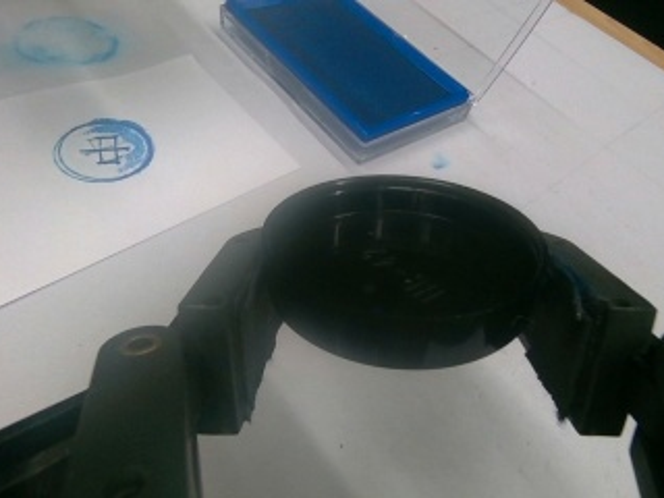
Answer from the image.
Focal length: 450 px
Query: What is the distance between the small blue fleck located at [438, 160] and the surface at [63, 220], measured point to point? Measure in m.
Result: 0.178 m
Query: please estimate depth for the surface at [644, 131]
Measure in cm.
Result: 29.7 cm
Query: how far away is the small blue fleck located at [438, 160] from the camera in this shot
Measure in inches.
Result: 9.5 in
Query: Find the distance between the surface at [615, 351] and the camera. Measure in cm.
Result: 6.7 cm
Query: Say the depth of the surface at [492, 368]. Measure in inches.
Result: 6.9 in
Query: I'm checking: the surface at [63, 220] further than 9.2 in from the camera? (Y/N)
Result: N
